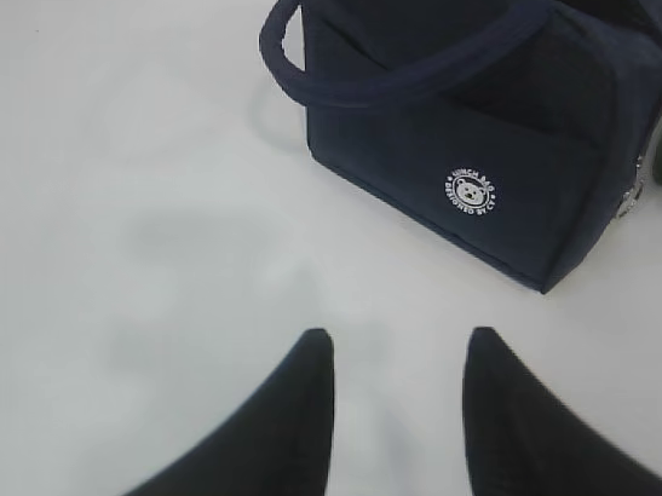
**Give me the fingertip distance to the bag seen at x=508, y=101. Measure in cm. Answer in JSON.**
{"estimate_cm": 21.3}

